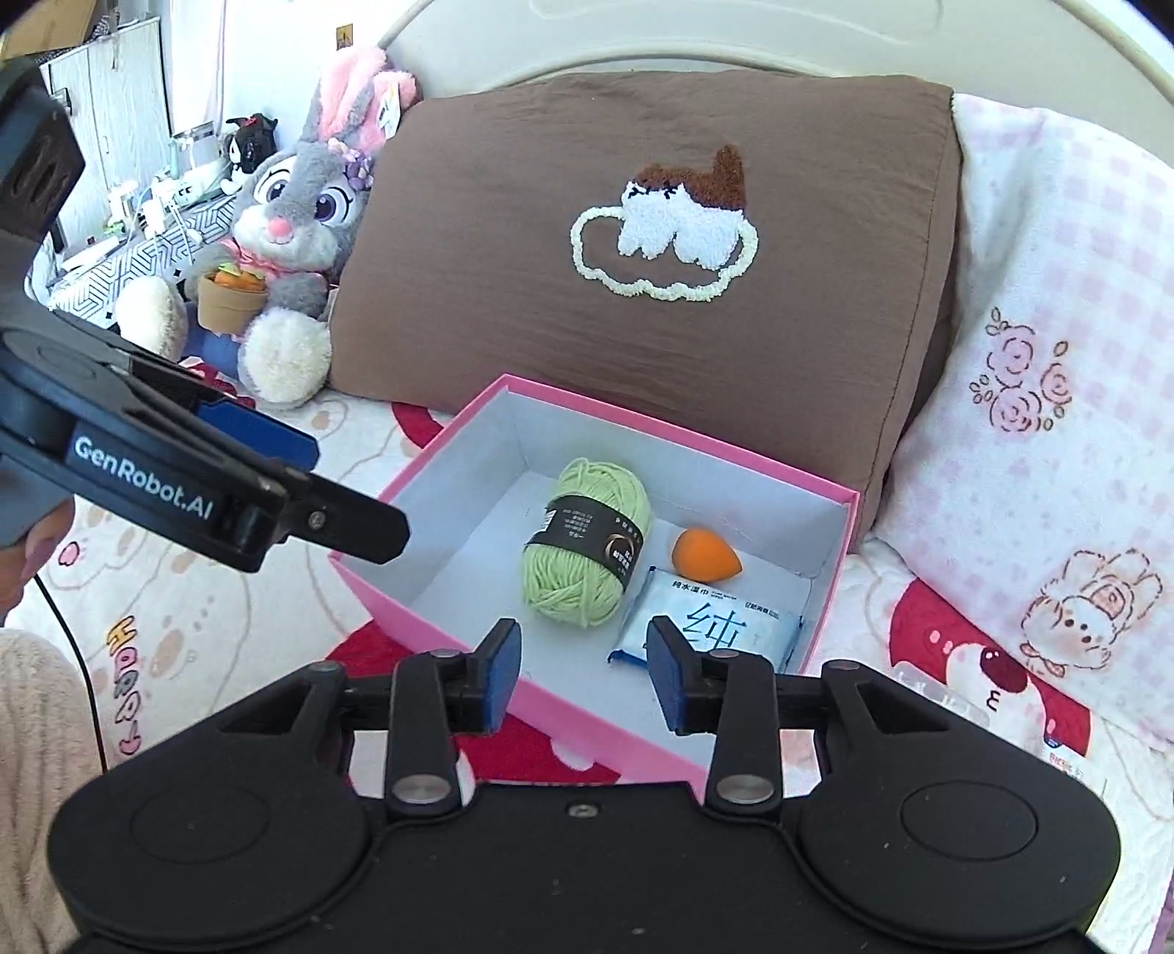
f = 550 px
If the arm must stay on the far side of the green yarn ball from the grey plush rabbit, which side of the green yarn ball should it be on, left or right?
Answer: Right
Towing the blue wet-wipe pack and the grey plush rabbit away from the lens together, is the grey plush rabbit the trailing one?
Answer: No
If the picture were rotated 90 degrees to the right, would the grey plush rabbit sit below or above the orange egg-shaped sponge?
Answer: Above
If the image is covered over from the top downward, is the grey plush rabbit hidden before the green yarn ball?
Answer: Yes
If the photo is trimmed a little at a time from the top, which of the orange egg-shaped sponge or the grey plush rabbit gets cut off first?
Answer: The grey plush rabbit
